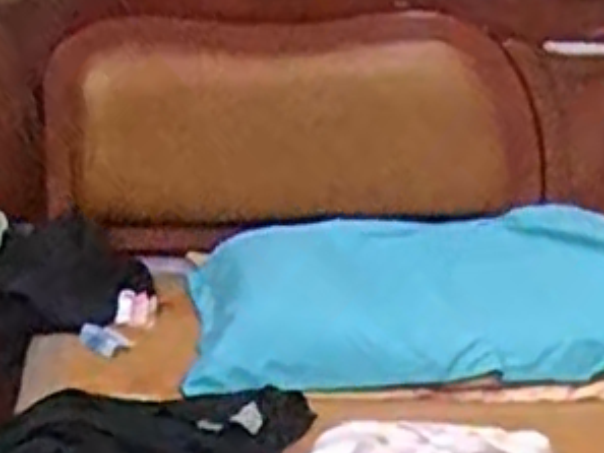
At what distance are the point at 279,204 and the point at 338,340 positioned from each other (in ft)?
1.351

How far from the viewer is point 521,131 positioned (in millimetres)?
1936

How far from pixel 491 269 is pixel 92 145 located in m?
0.640

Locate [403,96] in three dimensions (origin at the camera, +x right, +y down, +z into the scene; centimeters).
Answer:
(16.9, -21.7, 194.4)

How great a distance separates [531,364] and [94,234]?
0.711 m

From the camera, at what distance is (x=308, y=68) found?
192.0cm

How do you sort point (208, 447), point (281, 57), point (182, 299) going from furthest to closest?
1. point (281, 57)
2. point (182, 299)
3. point (208, 447)

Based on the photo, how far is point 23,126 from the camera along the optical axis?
1905mm

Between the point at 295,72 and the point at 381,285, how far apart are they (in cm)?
43.0

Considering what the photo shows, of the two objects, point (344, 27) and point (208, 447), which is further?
point (344, 27)

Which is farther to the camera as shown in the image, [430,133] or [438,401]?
[430,133]

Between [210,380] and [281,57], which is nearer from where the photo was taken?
[210,380]

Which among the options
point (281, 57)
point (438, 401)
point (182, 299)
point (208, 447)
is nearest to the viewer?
point (208, 447)

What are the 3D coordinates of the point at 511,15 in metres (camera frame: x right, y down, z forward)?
(0.342, -0.346, 1.926)

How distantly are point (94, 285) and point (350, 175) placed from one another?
18.39 inches

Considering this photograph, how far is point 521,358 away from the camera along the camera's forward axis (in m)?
1.554

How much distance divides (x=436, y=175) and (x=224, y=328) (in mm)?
562

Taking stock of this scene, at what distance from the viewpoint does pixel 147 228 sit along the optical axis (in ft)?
6.064

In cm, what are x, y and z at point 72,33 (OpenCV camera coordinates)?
(-35.4, -29.7, 176.8)

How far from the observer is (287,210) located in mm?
1917

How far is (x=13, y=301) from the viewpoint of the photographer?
1.675 metres

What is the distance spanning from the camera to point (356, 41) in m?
1.922

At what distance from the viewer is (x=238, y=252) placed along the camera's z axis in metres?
1.698
